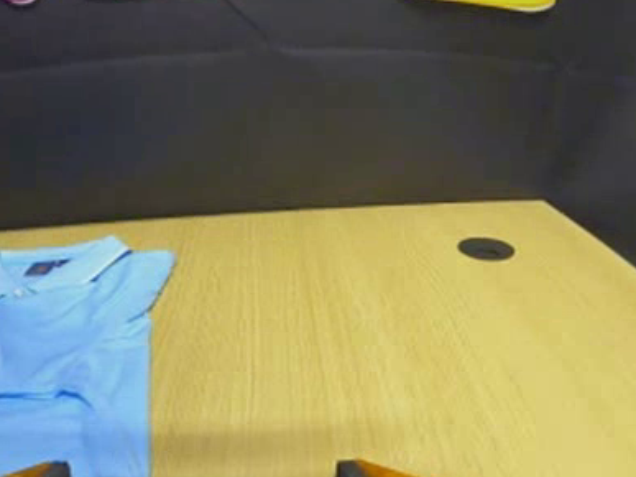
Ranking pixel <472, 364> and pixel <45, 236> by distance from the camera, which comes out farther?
Pixel <45, 236>
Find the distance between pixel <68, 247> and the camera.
49.8 centimetres
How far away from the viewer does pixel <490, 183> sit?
60.5 centimetres
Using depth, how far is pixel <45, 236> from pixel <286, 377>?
40.0 centimetres
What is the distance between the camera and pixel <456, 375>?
30.8 centimetres
